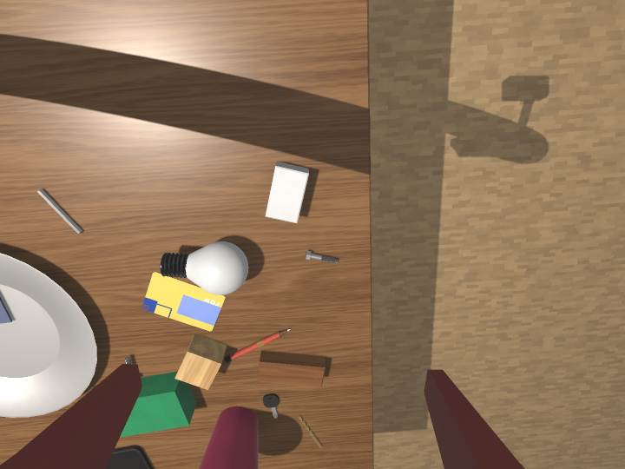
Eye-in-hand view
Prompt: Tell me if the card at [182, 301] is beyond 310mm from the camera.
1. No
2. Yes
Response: 2. Yes

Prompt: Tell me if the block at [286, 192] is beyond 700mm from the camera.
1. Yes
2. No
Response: 2. No

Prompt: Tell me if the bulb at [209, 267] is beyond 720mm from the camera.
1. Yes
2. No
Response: 2. No

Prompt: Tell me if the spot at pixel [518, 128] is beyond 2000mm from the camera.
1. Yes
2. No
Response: 2. No

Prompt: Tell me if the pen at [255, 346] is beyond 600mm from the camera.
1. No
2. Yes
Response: 1. No

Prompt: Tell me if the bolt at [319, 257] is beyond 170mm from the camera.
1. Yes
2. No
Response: 1. Yes

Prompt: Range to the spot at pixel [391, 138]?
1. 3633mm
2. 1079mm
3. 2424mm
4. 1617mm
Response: 2. 1079mm

